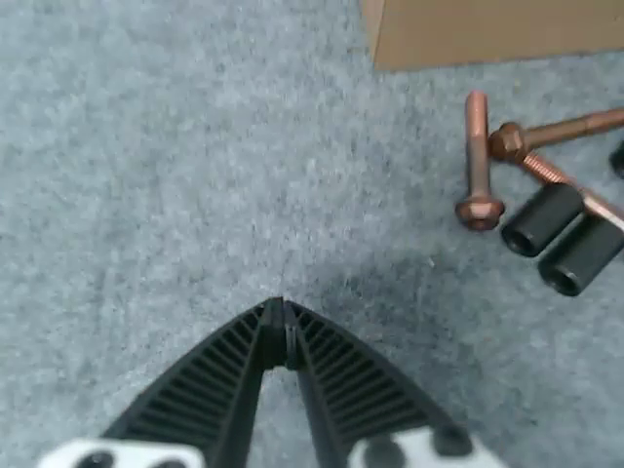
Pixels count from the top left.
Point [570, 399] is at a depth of 0.181 m.
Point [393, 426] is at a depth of 0.081 m.
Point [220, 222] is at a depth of 0.209 m.
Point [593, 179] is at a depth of 0.215 m.
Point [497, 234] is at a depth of 0.205 m.
